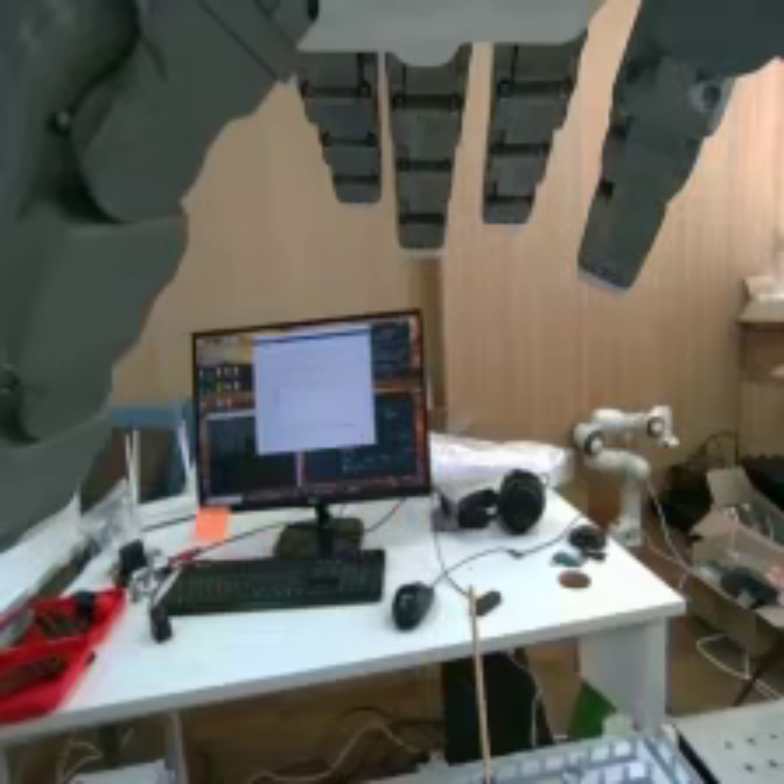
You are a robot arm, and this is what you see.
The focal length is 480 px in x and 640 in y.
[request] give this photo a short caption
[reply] cluttered white desk seen past a robot hand
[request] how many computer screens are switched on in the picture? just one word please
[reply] one
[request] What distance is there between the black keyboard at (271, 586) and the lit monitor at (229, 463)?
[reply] 26.4 cm
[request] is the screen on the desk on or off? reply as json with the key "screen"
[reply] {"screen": "on"}
